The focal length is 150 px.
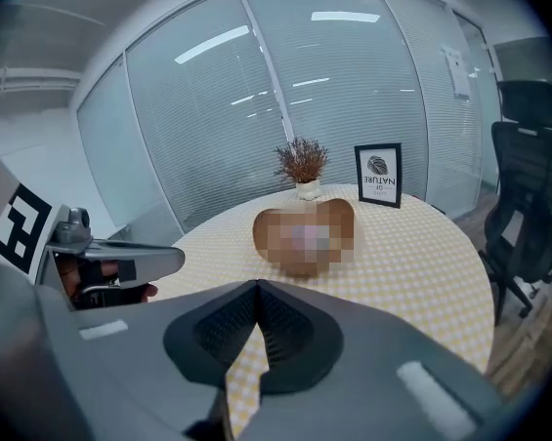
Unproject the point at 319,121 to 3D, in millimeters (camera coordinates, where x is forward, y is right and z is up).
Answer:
(766, 275, 591)

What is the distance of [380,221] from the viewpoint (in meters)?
0.379

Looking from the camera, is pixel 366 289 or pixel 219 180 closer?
pixel 366 289

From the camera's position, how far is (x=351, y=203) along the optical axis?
522 mm

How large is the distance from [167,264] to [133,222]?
177.4 cm

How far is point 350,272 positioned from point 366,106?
100.4 cm

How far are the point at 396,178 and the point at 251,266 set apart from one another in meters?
0.490

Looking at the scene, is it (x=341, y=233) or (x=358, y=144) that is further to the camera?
(x=358, y=144)

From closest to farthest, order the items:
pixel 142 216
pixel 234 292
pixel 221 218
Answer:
pixel 234 292 < pixel 221 218 < pixel 142 216

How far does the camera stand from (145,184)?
3.236 feet

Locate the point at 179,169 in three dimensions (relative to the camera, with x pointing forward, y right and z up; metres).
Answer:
(0.933, -0.725, 0.380)

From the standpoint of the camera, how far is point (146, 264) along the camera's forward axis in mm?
101

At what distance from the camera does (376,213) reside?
42.2 cm

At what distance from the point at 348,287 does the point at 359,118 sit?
0.975 m

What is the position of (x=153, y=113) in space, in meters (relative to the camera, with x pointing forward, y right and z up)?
(0.723, -0.906, 0.794)

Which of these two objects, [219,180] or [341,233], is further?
[219,180]

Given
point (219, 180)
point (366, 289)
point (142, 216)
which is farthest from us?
point (142, 216)

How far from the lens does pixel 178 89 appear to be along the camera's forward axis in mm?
657

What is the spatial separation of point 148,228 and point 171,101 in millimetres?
1216

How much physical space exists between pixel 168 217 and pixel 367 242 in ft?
4.677

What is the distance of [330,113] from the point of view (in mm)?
739

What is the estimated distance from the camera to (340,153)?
851 millimetres

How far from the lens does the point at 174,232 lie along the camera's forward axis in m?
1.204
